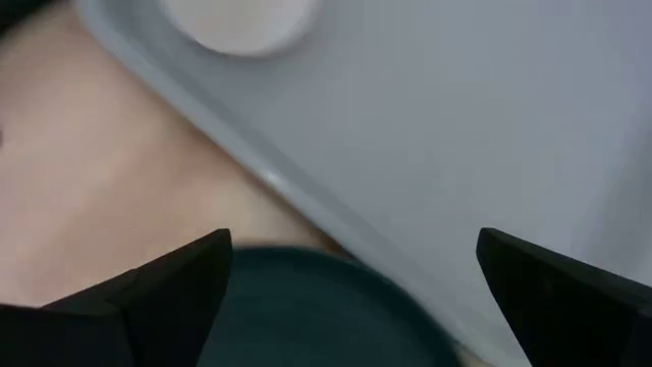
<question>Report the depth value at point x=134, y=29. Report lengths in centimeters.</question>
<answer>Looks like 17.7 cm.</answer>
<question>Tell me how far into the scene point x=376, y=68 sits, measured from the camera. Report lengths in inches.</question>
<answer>About 7.8 in.</answer>
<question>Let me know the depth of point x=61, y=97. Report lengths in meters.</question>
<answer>Estimated at 0.165 m.</answer>
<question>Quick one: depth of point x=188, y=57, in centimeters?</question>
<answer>Point x=188, y=57 sits about 18.1 cm away.</answer>
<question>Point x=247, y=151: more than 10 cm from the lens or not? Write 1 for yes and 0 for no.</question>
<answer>1</answer>
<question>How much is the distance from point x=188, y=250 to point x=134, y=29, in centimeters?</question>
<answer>15.2 cm or so.</answer>
